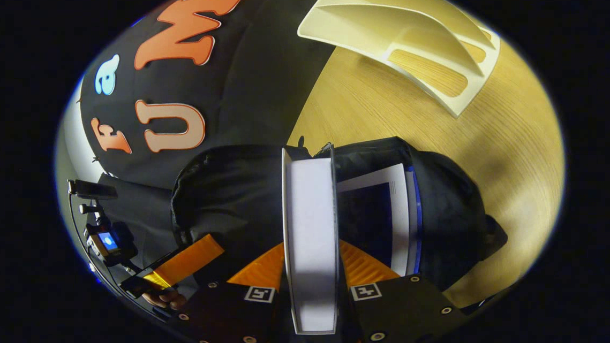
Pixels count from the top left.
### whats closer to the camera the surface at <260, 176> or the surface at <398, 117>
the surface at <260, 176>

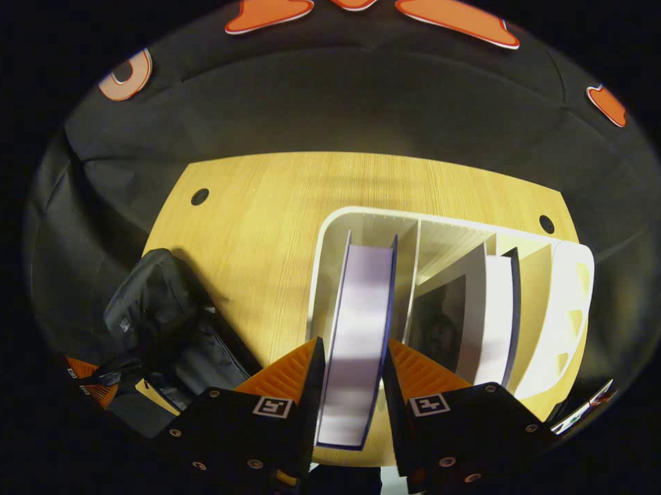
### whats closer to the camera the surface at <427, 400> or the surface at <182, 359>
the surface at <427, 400>

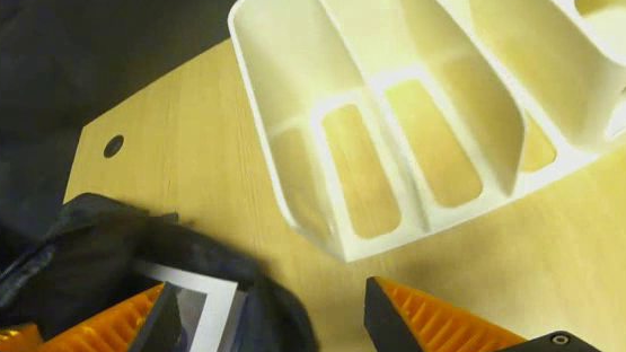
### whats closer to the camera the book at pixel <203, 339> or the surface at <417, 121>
the book at pixel <203, 339>

